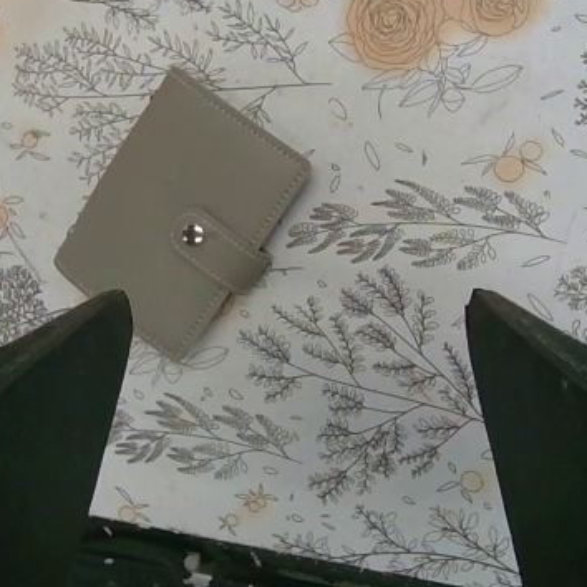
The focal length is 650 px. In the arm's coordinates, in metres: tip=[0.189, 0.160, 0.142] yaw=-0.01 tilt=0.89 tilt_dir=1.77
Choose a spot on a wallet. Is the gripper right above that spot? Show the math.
Wallet: at (181, 211)
Going straight down, the gripper lands at: (376, 267)
Error right in the image: about -0.080 m
Error up in the image: about 0.023 m
Image right, in the arm's axes = (cos(yaw), sin(yaw)) = (cos(-0.01), sin(-0.01)) = (1.000, -0.010)
Image up, in the arm's axes = (-sin(yaw), cos(yaw)) = (0.010, 1.000)
Move = error right * image right + error up * image up = -0.080 * (1.000, -0.010) + 0.023 * (0.010, 1.000) = (-0.080, 0.024) m
New position = tip + move = (0.189, 0.160) + (-0.080, 0.024) = (0.109, 0.184) m
Distance to move = sqrt((-0.080)^2 + 0.024^2) = 0.084 m
Lined up (within 0.02 m)? 0.084 >= 0.02, so no
